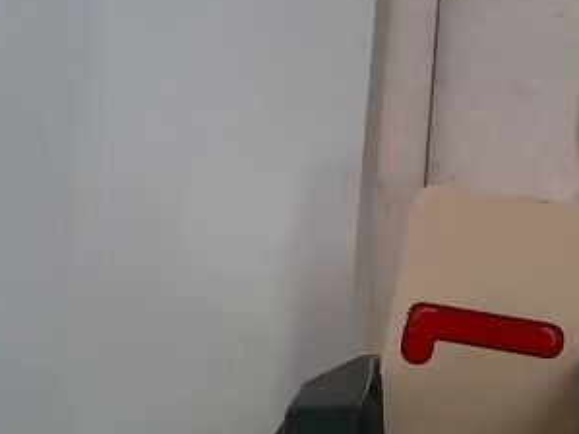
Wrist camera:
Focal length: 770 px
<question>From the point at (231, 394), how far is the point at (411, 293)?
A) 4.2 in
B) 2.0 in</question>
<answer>B)</answer>
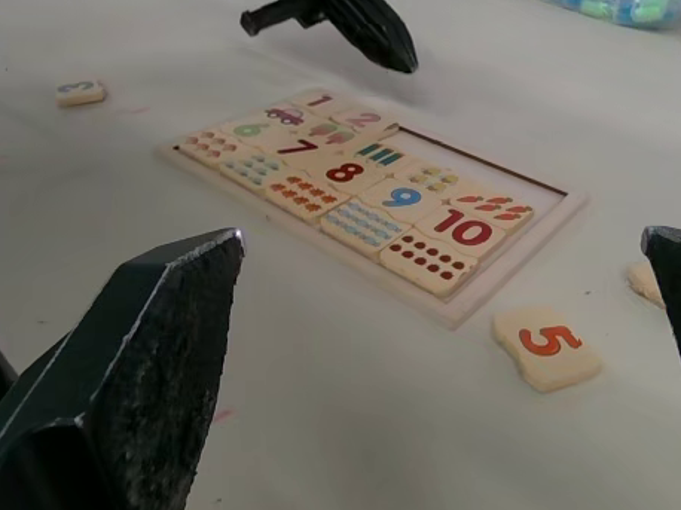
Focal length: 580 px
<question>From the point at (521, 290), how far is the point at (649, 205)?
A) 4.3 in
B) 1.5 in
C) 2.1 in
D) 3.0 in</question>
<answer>A)</answer>
